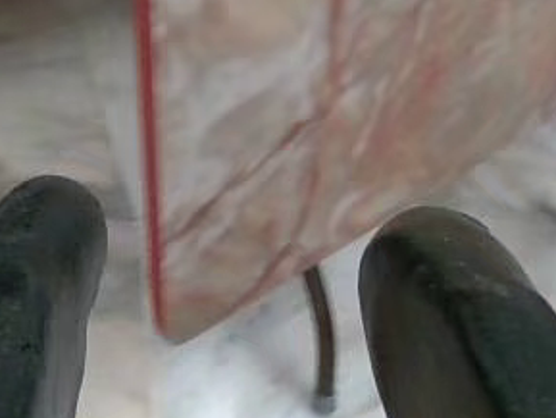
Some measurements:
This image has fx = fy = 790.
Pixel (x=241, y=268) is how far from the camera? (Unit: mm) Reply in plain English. Somewhere near 624 millimetres.
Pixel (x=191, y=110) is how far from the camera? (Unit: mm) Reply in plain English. Somewhere near 462 millimetres.
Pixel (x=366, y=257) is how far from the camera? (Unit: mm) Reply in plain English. Somewhere near 110 millimetres.
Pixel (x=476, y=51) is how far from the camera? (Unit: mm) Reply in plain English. Somewhere near 662 millimetres.
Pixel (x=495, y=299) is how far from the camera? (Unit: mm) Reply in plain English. Somewhere near 78 millimetres.
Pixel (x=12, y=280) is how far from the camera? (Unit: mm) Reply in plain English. Somewhere near 71 millimetres.
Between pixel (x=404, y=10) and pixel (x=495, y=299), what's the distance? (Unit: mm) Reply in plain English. Approximately 503 millimetres.
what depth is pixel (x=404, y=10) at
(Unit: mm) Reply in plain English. Somewhere near 555 millimetres.
